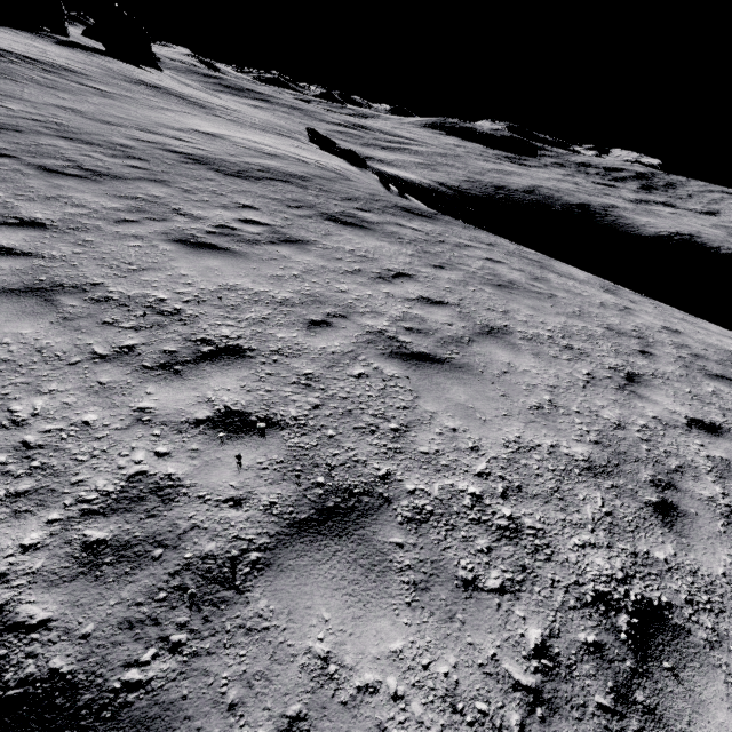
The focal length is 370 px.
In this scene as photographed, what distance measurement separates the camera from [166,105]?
813 inches

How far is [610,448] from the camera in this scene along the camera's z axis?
13.0 feet

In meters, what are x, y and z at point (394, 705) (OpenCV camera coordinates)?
(0.14, 1.71, 1.84)

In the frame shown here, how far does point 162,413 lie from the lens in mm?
3020

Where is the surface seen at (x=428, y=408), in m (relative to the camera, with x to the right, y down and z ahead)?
(0.65, 0.45, 3.83)

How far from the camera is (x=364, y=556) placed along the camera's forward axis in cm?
242

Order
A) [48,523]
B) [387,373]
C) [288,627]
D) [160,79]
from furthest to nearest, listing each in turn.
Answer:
[160,79], [387,373], [48,523], [288,627]

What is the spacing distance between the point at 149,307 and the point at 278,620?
365 centimetres

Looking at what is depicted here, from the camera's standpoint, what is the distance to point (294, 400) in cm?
349

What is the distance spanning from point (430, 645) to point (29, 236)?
665 cm

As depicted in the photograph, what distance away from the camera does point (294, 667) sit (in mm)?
1875

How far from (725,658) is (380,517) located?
2405mm

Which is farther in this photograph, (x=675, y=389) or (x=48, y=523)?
(x=675, y=389)

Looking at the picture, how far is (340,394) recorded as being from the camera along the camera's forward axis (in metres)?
3.72

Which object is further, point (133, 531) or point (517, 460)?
point (517, 460)

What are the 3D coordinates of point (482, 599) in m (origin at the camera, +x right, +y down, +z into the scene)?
(0.75, 1.51, 2.36)

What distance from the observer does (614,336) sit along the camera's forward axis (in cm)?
682

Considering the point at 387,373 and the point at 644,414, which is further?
the point at 644,414

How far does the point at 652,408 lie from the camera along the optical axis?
489 centimetres

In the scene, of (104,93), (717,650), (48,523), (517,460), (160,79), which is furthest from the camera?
(160,79)

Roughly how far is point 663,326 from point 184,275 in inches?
375

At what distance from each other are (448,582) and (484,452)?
4.49 feet

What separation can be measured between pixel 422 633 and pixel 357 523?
75 cm
